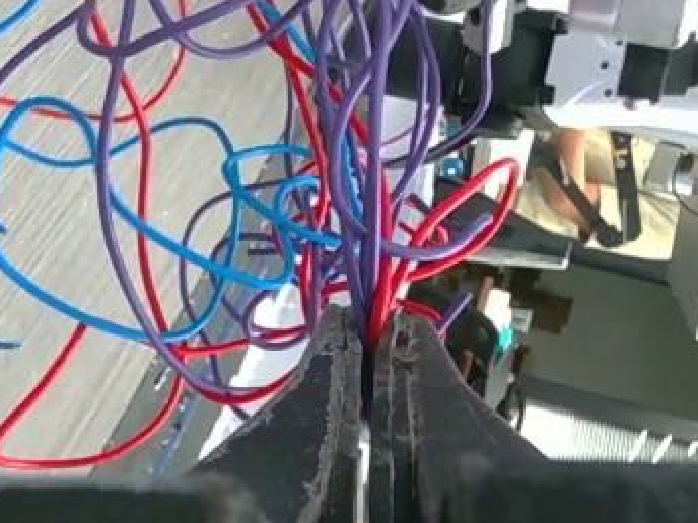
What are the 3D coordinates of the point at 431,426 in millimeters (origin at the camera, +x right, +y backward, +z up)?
(9, -90, -17)

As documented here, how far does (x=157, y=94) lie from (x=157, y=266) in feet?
0.28

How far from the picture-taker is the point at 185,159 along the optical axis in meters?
0.40

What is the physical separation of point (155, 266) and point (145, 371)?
0.05 m

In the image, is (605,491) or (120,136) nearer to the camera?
(605,491)

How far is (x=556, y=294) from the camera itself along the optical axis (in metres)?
4.31

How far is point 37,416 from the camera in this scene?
1.078 feet

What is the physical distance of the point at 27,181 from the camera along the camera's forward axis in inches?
11.08

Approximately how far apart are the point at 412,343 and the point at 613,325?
4.41 metres

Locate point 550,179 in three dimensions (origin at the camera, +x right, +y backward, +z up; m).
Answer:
(0.376, -1.605, 0.154)

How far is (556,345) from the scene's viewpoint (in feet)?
14.50

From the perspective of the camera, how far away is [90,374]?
0.36 meters

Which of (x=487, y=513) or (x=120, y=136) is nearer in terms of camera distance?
(x=487, y=513)

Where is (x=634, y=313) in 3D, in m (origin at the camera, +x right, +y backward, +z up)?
(1.412, -4.281, -0.253)

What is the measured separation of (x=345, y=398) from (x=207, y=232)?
0.35 metres

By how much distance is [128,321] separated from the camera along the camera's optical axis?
381 millimetres

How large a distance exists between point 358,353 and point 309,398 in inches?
0.79

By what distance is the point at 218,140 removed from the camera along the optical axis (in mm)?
425

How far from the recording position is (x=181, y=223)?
41.1cm
